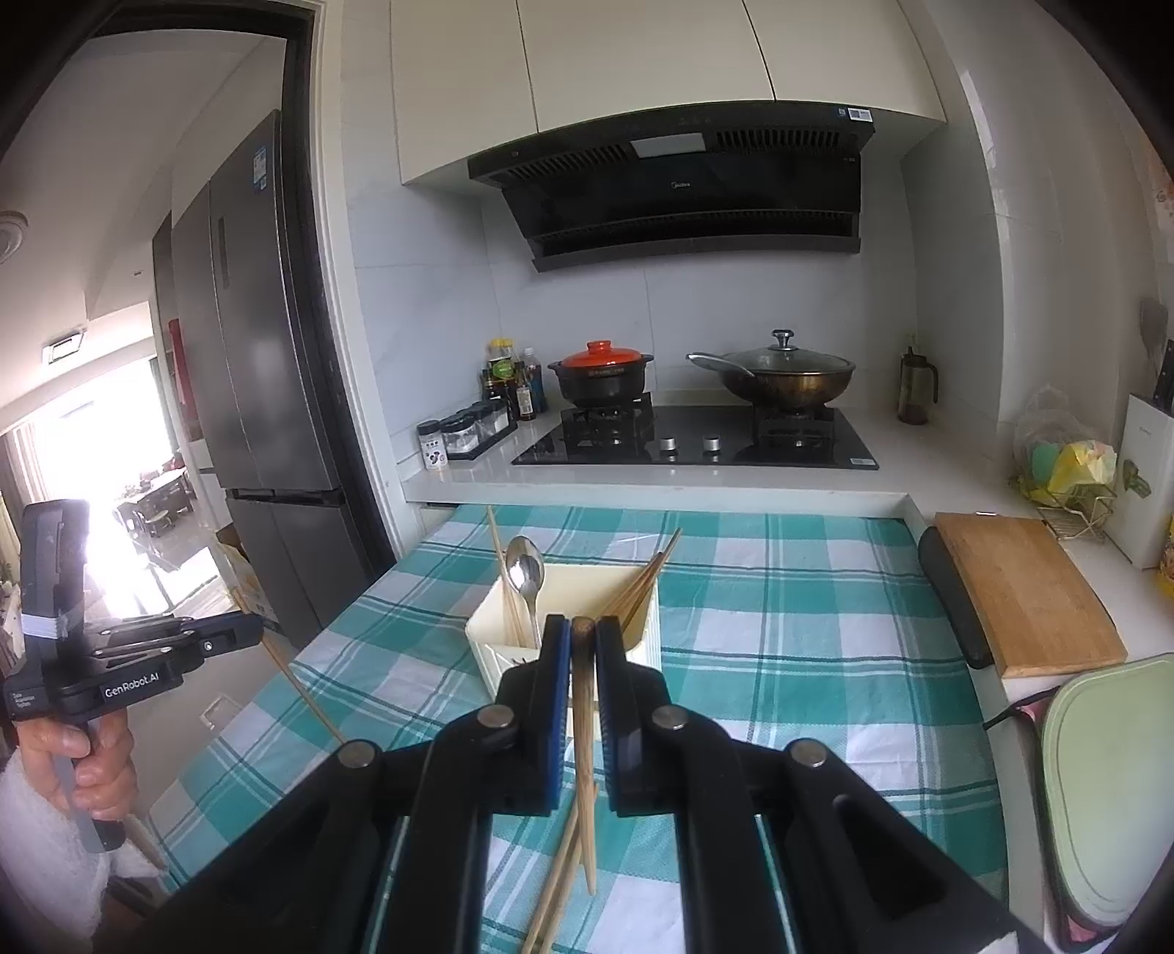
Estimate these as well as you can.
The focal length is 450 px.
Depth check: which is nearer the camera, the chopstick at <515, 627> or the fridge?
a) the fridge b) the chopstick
b
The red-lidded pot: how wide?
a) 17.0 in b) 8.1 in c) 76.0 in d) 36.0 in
b
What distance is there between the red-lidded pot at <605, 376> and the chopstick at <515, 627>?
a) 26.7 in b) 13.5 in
a
